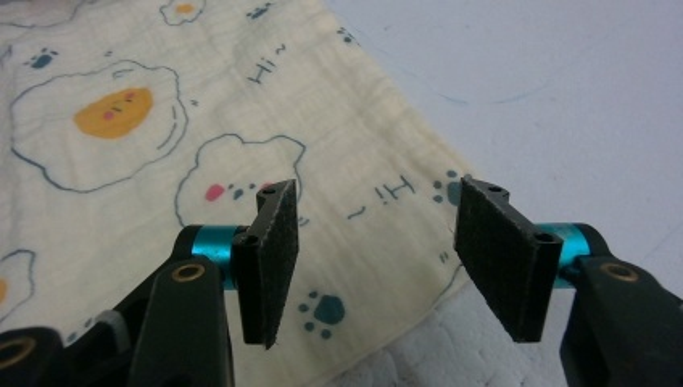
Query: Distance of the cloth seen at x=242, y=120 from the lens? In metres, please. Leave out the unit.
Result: 0.160
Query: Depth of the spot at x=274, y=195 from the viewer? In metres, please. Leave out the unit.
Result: 0.093
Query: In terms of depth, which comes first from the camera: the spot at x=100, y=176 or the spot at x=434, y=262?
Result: spot at x=434, y=262
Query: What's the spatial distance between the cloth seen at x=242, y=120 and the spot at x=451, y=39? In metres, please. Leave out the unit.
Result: 0.108
